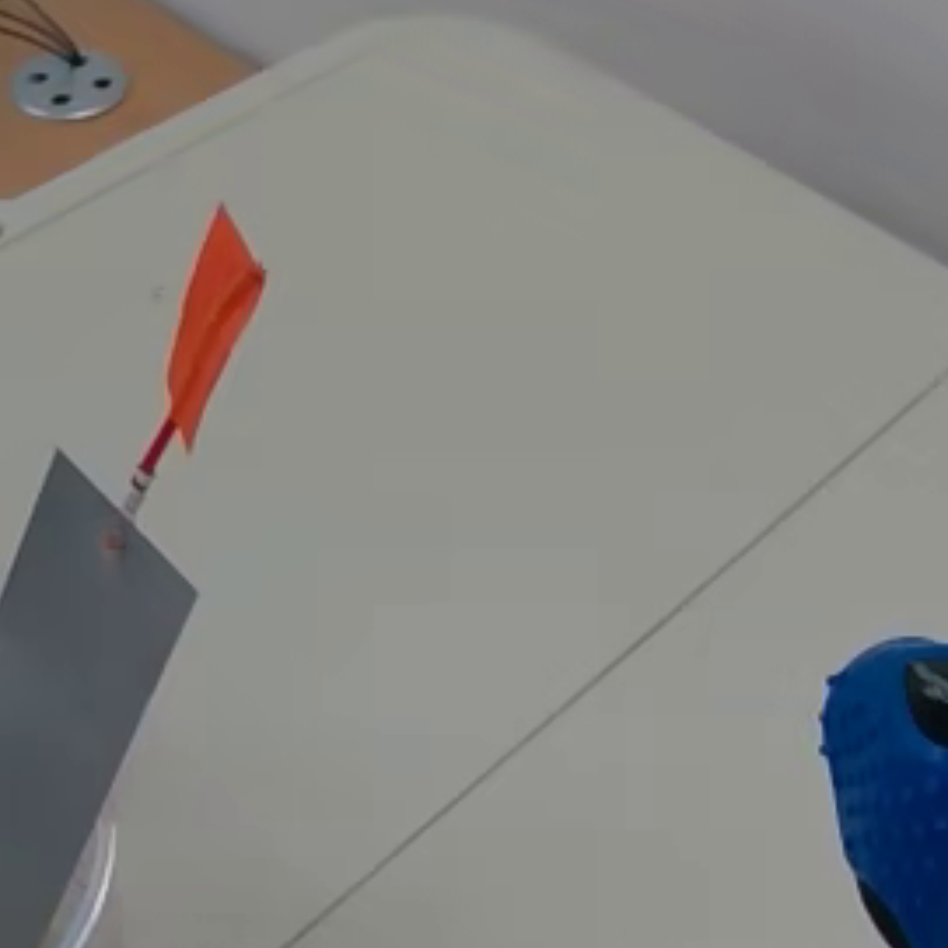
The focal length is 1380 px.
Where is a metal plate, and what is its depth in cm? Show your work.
Location: (50, 85)
Edge pixels: (12, 91), (127, 82)
Apparent size = sqrt((127 - 12)^2 + (91 - 82)^2) = 115 px
True size: about 7.4 cm
Depth = focal length * true size / apparent size = 1380 * 7.4 / 115 = 88.8 cm
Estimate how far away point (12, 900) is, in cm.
25.3
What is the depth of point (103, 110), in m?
0.863
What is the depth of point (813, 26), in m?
0.582
